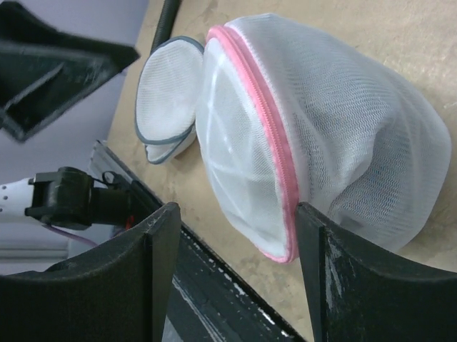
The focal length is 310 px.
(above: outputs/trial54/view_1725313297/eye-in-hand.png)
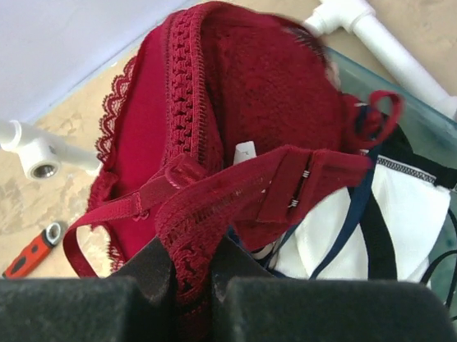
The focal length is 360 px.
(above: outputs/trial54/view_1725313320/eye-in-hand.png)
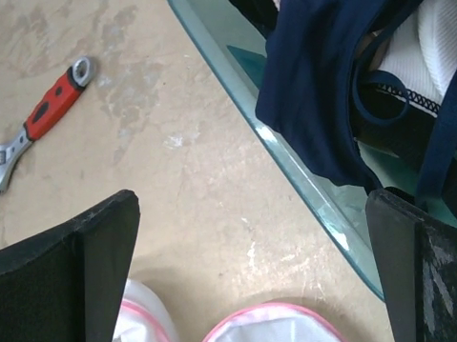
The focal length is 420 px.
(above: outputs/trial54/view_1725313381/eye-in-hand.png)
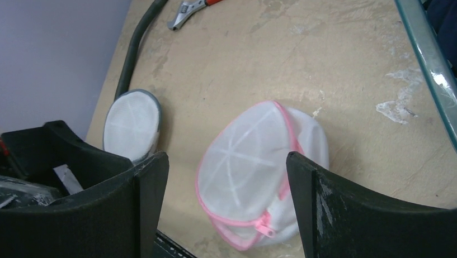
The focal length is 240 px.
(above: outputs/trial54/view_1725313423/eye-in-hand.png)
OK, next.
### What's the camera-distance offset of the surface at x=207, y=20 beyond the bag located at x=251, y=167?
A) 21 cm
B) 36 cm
A

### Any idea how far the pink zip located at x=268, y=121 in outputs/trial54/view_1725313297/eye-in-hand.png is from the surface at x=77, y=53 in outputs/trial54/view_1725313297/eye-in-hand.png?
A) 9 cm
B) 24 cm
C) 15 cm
C

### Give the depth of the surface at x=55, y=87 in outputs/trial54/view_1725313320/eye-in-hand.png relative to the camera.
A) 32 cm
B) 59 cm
B

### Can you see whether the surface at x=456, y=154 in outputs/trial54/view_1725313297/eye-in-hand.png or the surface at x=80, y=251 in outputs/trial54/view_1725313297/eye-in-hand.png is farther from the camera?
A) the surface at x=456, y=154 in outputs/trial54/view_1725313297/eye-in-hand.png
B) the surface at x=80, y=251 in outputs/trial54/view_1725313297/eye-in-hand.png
B

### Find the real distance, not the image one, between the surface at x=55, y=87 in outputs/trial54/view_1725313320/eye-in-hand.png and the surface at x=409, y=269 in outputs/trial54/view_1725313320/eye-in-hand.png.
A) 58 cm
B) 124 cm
A

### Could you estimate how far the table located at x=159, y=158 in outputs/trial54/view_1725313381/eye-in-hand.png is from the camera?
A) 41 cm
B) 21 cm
A

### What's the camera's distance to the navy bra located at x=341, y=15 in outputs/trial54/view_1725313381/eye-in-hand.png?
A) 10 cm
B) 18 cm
B

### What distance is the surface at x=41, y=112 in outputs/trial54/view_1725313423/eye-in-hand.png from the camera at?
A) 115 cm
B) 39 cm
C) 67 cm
C

